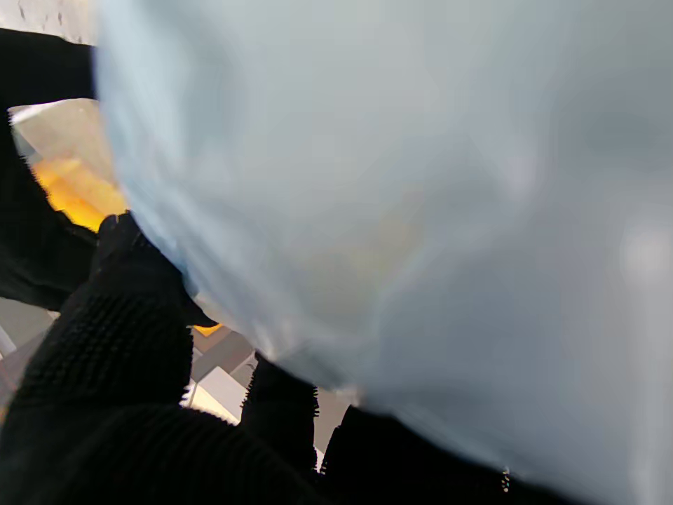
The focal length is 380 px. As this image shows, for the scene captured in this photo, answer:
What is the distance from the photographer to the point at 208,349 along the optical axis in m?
0.534

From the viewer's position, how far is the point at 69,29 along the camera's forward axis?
292 mm

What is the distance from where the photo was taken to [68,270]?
0.539 ft

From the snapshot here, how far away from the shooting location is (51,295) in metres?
0.170

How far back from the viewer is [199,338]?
54.9 centimetres

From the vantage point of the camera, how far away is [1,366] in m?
0.544

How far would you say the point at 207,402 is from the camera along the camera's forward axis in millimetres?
475
